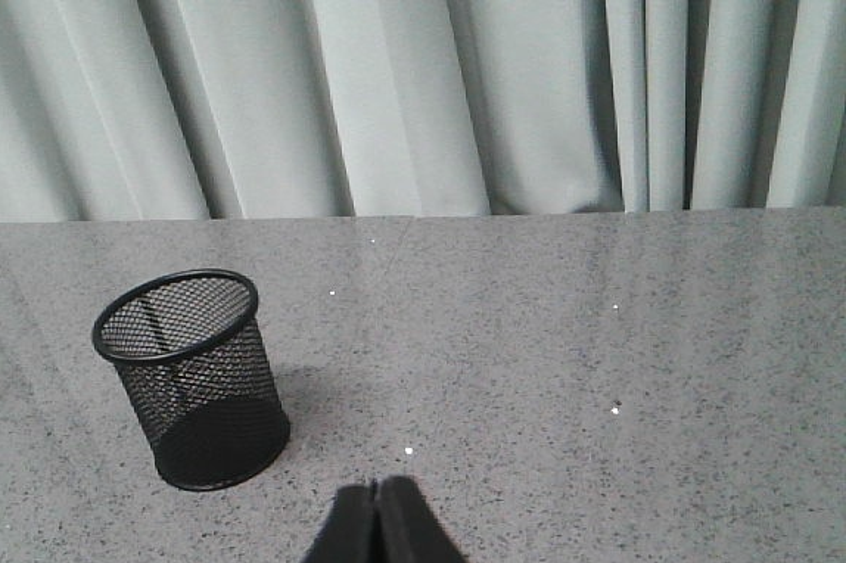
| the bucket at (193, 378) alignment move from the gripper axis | 9.0 centimeters left, 7.5 centimeters down |
